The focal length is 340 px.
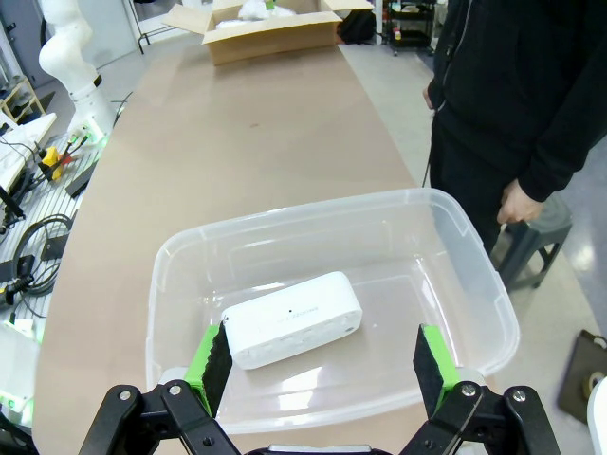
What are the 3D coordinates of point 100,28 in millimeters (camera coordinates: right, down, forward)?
(-2647, -2690, 3301)

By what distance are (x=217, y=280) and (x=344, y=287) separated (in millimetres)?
162

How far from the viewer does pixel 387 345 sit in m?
0.36

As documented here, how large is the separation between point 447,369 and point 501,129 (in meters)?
0.57

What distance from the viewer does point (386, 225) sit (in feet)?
1.27

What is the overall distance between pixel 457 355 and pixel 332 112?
1.642 ft

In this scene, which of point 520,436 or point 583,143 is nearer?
point 520,436

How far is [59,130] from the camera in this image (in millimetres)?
2626

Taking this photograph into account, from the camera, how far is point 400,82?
2405 mm

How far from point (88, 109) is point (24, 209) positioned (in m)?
0.38

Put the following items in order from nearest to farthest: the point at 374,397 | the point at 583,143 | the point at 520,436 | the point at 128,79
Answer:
the point at 520,436, the point at 374,397, the point at 583,143, the point at 128,79

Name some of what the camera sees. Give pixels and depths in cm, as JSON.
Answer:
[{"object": "tub", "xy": [474, 284], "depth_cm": 32.0}, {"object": "bare clock", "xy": [293, 317], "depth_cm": 31.6}]

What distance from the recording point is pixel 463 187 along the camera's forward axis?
67.2cm

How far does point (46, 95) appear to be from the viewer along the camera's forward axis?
321.4 cm

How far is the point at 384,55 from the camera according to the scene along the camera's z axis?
9.043ft

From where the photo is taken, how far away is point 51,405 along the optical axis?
1.081 feet

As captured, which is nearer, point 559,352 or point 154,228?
point 154,228

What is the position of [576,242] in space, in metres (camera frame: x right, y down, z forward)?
(1.440, 0.033, 1.408)
